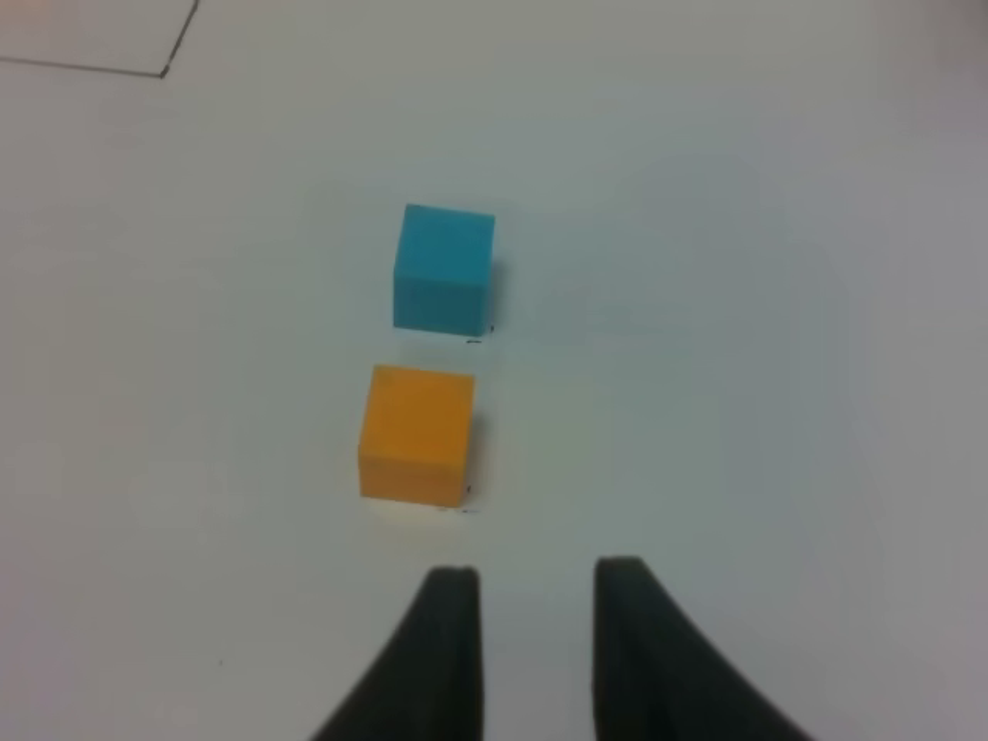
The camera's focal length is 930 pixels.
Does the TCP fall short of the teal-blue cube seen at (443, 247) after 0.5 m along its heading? No
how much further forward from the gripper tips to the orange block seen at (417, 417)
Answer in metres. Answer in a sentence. Looking down the gripper's axis, the fingertips are behind the orange block seen at (417, 417) by 0.223 m.
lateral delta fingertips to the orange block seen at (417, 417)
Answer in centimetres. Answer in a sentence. In the left-right direction, the orange block seen at (417, 417) is displaced from the claw by 3.2 cm left.
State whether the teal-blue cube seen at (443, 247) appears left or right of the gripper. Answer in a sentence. Aligning the TCP with the teal-blue cube seen at (443, 247) requires a shift to the left.
